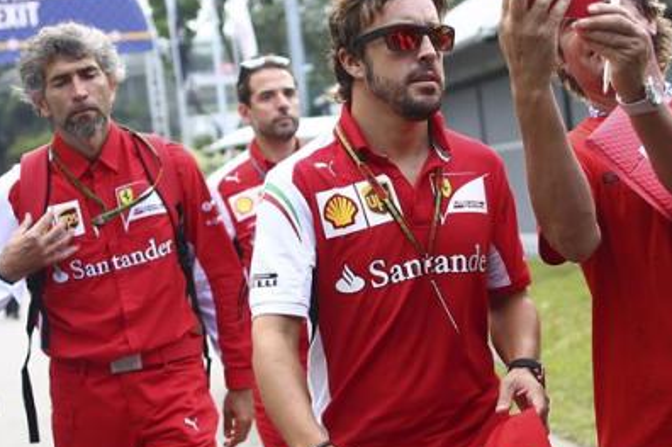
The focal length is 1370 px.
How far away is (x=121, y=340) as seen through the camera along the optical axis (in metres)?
4.87

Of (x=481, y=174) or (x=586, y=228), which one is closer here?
(x=586, y=228)

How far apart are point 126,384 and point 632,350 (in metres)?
2.20

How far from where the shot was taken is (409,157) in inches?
142

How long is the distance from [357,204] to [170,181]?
1.89 meters

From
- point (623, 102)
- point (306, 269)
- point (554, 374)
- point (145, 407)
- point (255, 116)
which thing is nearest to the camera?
point (623, 102)

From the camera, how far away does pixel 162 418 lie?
4.85m

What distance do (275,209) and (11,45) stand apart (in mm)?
16225

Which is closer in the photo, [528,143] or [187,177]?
[528,143]

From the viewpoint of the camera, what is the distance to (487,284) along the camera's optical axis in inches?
144

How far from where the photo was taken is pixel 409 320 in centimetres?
345

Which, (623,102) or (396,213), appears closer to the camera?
(623,102)

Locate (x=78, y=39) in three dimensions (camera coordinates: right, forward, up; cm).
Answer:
(-96, 517, 69)

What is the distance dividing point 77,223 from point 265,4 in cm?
4635

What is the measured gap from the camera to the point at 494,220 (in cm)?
362

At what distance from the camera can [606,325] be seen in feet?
10.8

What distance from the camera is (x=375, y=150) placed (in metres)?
3.59

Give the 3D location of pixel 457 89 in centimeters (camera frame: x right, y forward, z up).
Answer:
(204, 2299, 225)

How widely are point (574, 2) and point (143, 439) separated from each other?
270 centimetres

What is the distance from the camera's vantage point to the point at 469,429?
11.5ft

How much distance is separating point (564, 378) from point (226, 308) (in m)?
5.49

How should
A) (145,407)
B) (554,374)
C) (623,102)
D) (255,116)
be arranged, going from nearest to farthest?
(623,102), (145,407), (255,116), (554,374)

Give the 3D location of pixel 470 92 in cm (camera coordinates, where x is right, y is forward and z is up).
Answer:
(218, 2214, 211)
